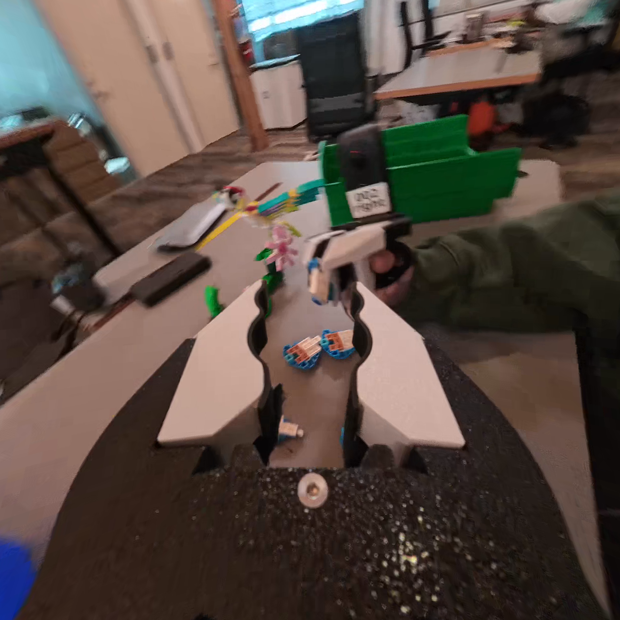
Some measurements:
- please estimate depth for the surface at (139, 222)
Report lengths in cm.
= 247
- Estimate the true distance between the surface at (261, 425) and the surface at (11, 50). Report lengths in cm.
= 438
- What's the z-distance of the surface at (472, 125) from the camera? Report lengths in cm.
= 243
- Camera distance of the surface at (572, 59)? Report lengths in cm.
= 202
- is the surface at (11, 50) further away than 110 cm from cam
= yes
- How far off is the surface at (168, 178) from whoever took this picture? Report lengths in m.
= 3.37
